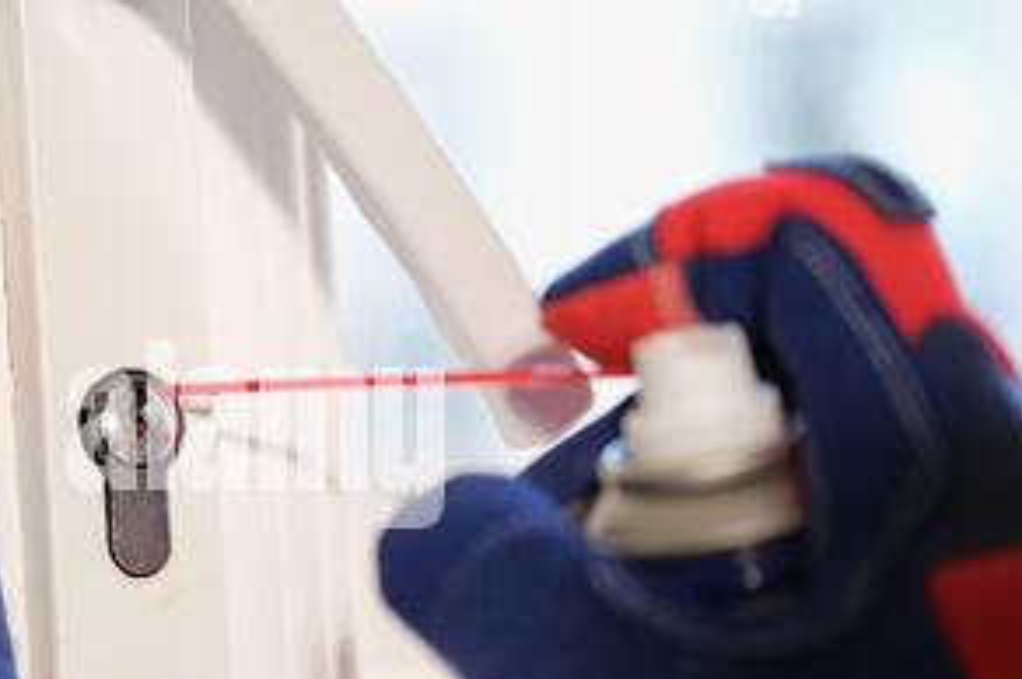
The actual distance between the euro cylinder lock @ <134, 463> and the red extension straw @ <397, 383> is close to fifty millimetres.
The euro cylinder lock is at a depth of four hundred twenty-five millimetres.
In the real scene, pixel <806, 302> and pixel <565, 110> are separated by ninety-one millimetres, point to point.
